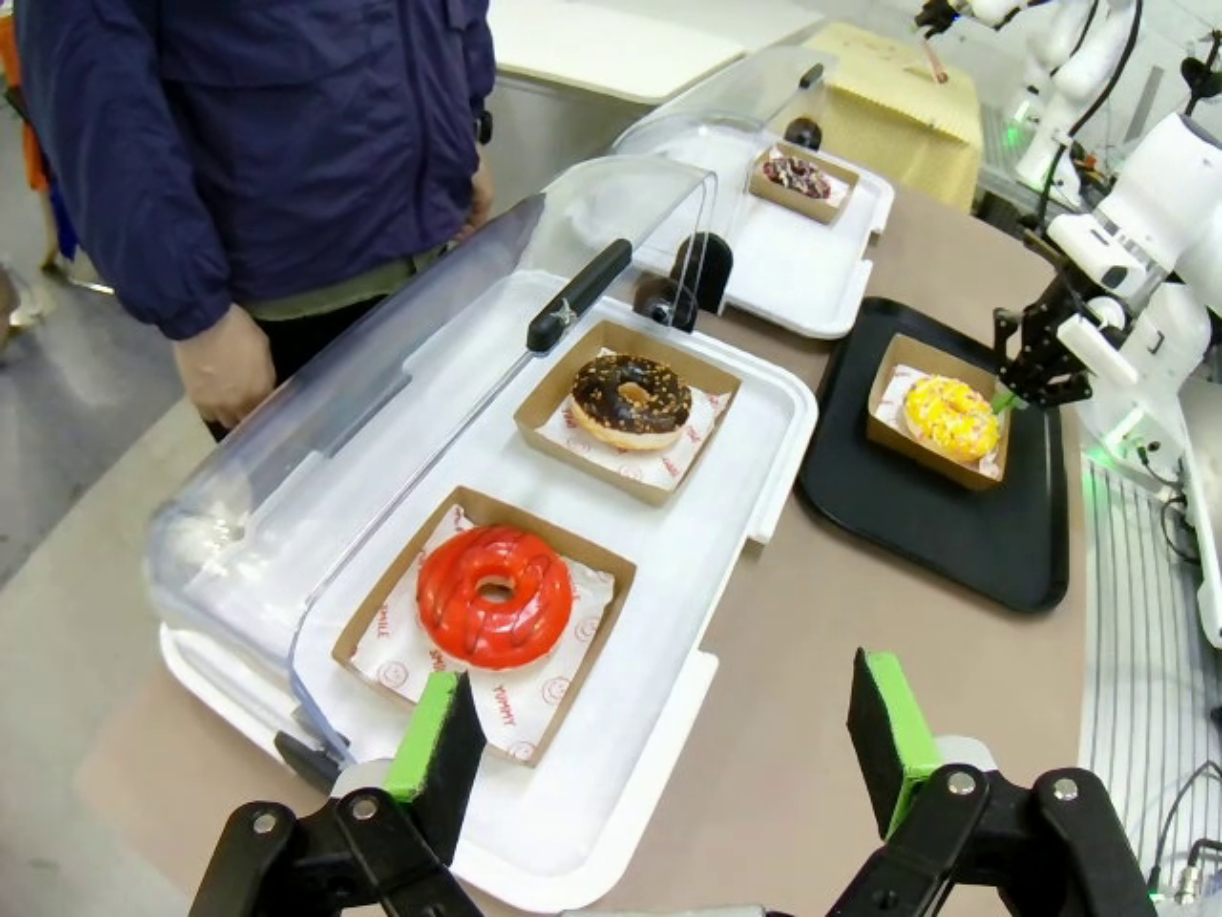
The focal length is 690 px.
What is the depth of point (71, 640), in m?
1.203
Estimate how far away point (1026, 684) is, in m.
0.436
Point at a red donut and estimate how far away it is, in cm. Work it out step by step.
Position in the image: (482, 631)
Opposite edges: (417, 597), (571, 597)
Apparent size = 571 − 417 = 154 px
Real size ≈ 9.2 cm
Distance from the camera = focal length × real size ÷ apparent size = 690 × 9.2 ÷ 154 = 41.2 cm
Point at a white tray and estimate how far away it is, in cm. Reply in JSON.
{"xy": [554, 830], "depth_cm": 33.8}
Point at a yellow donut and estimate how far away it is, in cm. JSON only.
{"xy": [948, 415], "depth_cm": 55.7}
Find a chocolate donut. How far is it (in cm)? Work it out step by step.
Position in the image: (631, 400)
Opposite edges: (575, 383), (686, 420)
Apparent size = √((686 − 575)² + (420 − 383)²) = 117 px
Real size ≈ 8.9 cm
Distance from the camera = focal length × real size ÷ apparent size = 690 × 8.9 ÷ 117 = 52.5 cm
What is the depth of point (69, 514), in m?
1.403
